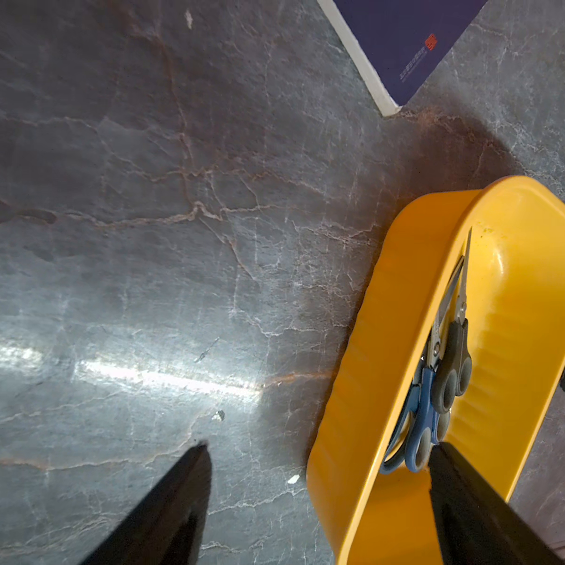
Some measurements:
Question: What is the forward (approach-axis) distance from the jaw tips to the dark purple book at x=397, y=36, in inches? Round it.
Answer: Something like 5 in.

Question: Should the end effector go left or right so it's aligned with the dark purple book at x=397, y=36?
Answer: Right, no doubt.

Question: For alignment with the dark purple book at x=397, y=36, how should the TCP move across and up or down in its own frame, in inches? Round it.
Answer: Go 2 in to the right and 5 in up.

